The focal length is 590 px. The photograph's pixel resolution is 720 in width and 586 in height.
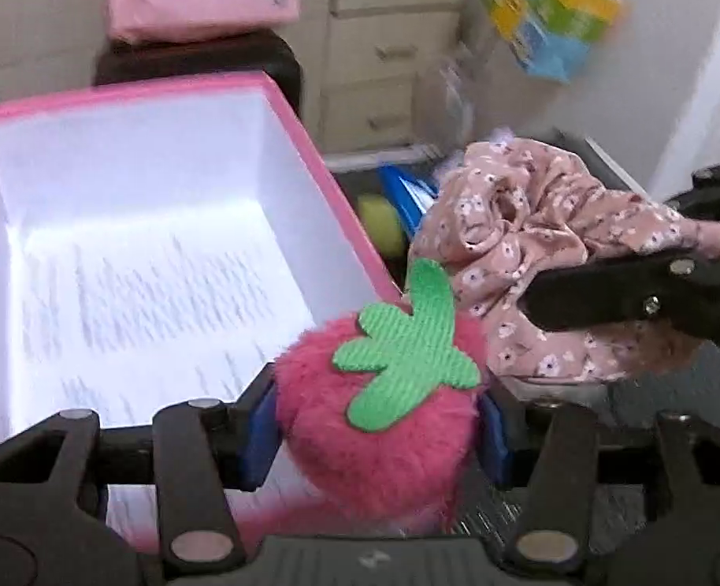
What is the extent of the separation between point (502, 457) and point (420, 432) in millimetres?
17

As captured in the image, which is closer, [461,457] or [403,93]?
[461,457]

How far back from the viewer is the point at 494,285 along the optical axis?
6.69 inches

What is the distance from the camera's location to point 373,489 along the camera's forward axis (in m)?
0.11

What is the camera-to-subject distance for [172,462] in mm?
83

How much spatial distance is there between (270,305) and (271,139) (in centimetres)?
11.3

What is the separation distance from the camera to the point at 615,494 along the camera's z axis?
303 mm

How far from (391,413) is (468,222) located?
79 millimetres

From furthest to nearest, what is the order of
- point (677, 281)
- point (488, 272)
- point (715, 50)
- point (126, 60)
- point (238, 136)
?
1. point (126, 60)
2. point (715, 50)
3. point (238, 136)
4. point (488, 272)
5. point (677, 281)

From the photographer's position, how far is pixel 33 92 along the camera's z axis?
34.87 inches

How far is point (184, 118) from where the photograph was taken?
367 mm

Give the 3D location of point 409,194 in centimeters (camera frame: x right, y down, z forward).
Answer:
(3.4, -6.8, 40.5)

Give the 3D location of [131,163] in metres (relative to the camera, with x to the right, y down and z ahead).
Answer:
(-0.154, -0.085, 0.369)

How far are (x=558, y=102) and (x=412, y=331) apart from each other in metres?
1.07

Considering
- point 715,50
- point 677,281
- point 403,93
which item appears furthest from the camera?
point 403,93

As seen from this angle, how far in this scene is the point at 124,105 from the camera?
13.53 inches

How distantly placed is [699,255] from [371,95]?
124.3 centimetres

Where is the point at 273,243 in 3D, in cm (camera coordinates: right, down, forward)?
(-6.0, -3.4, 40.4)

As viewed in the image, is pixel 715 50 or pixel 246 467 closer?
pixel 246 467

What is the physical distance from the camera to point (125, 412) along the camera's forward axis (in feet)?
0.99

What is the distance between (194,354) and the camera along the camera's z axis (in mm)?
336

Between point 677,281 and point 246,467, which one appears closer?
point 246,467
